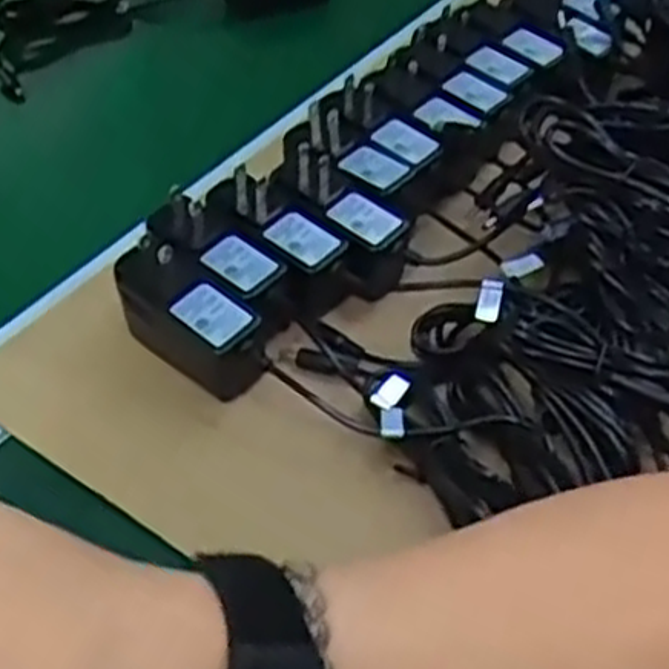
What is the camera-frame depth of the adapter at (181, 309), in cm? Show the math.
Edges: (119, 258), (257, 381)
Physical span parallel to the image plane ~ 8.0 cm
Apparent span = sqrt((257 - 119)**2 + (381 - 258)**2) = 185 px
Focal length ~ 1040 px
Distance from the camera = focal length * physical span / apparent span = 1040 * 8.0 / 185 = 45.0 cm
